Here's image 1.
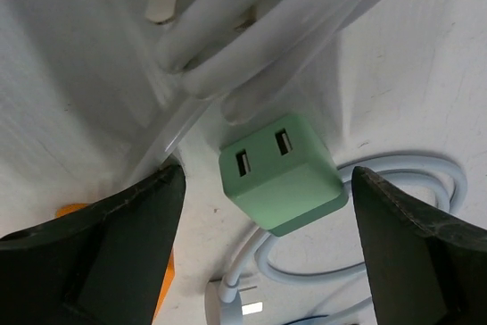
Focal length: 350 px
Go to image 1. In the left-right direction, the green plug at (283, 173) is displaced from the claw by 0.7 centimeters right.
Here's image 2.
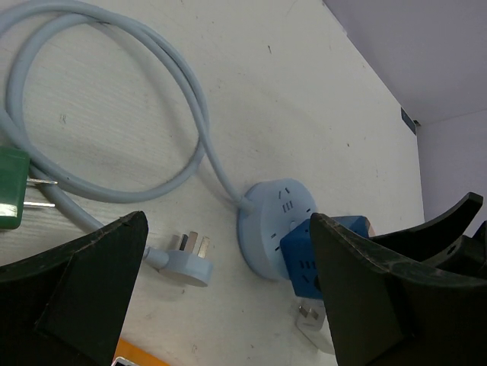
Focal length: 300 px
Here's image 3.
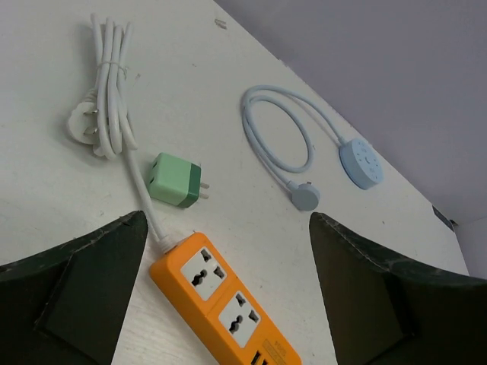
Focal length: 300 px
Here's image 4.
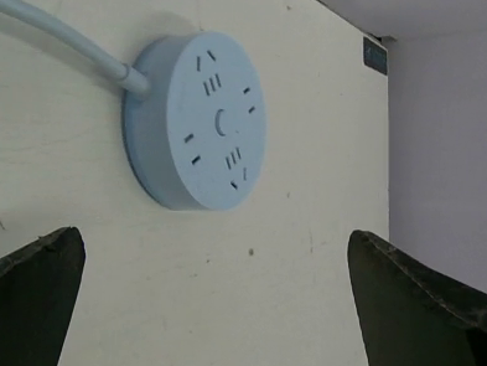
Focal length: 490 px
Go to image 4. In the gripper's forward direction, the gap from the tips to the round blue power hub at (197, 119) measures 10.7 centimeters.
